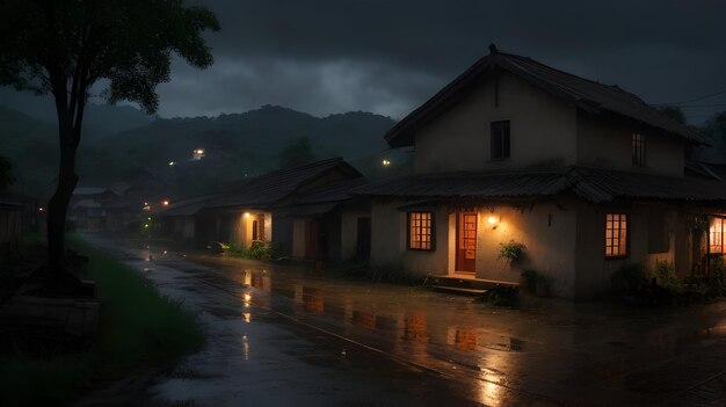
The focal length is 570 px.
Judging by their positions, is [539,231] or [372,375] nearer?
[372,375]

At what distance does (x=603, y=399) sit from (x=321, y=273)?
1787 cm

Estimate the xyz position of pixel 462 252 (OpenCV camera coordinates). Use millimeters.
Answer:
(3432, 1686, 19734)

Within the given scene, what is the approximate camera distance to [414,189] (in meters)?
20.4

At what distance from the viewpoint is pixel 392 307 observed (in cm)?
1520

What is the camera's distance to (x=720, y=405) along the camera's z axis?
7098mm

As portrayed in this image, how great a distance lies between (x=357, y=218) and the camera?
26156 mm

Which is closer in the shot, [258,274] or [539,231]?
[539,231]

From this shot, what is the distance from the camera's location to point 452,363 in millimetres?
9125

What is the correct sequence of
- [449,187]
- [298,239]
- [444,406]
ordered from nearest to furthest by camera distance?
[444,406], [449,187], [298,239]

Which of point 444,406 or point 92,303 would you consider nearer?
point 444,406

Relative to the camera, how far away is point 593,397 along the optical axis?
738cm

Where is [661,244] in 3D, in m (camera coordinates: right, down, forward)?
(9.66, 1.31, 18.45)

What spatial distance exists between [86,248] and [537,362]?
2129cm

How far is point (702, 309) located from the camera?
1567cm

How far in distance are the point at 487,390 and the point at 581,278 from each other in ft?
31.9

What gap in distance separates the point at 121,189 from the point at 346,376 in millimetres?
75838

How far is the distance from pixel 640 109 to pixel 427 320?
1456cm

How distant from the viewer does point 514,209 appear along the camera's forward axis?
17.5m

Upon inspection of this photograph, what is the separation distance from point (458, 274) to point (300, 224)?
12.1m

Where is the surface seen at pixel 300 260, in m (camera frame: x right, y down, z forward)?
(-3.14, 2.88, 28.89)

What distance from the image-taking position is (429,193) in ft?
63.2

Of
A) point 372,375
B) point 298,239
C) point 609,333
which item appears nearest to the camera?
point 372,375
